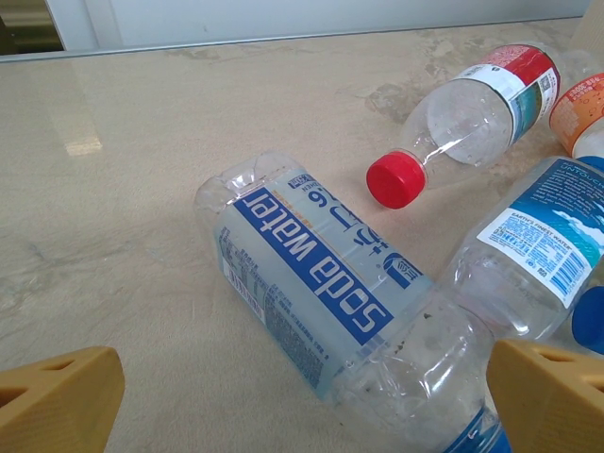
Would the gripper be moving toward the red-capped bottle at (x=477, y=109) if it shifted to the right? yes
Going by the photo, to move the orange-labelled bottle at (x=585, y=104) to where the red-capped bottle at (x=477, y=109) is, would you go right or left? left
